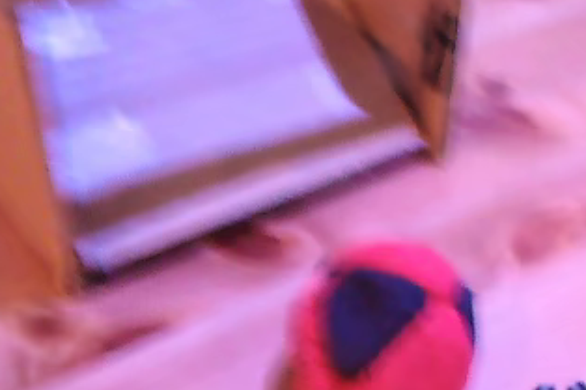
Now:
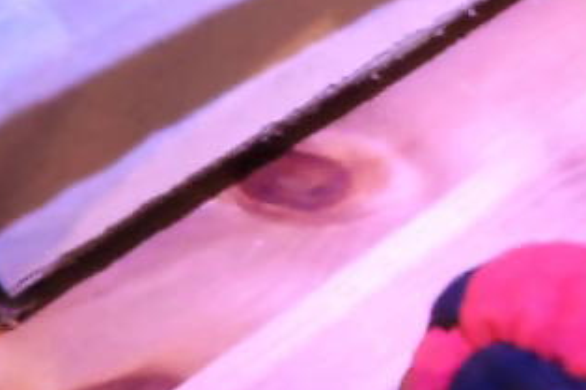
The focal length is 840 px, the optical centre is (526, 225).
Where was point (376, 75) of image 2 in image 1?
[305, 196]
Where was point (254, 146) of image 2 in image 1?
[233, 223]
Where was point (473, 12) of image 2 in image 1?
[363, 170]
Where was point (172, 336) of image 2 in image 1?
[174, 309]
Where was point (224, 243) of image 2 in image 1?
[209, 270]
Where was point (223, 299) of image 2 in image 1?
[205, 295]
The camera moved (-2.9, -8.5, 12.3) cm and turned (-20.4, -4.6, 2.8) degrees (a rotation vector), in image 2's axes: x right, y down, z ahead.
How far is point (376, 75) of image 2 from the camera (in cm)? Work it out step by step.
Same point in image 1: (305, 196)
Lens distortion: small
Without the rotation = (305, 196) rotated by (20.4, 4.6, -2.8) degrees = (353, -107)
Shift in y = -107 - 75 = -182 px
Pixels from centre = -107 - 225 = -332 px
Depth = (focal length × move down - pixels from centre × move ahead) / shift = (840 × (-8.5) - (-332) × 12.3) / (-182) = (-7140 - (-4083.6)) / (-182) = -3056.4 / (-182) = 16.8 cm
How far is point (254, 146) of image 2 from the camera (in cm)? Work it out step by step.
Same point in image 1: (233, 223)
Lens distortion: small
Without the rotation = (233, 223) rotated by (20.4, 4.6, -2.8) degrees = (284, -72)
Shift in y = -72 - 146 = -218 px
Pixels from centre = -72 - 225 = -297 px
Depth = (focal length × move down - pixels from centre × move ahead) / shift = (840 × (-8.5) - (-297) × 12.3) / (-218) = (-7140 - (-3653.1)) / (-218) = -3486.9 / (-218) = 16.0 cm
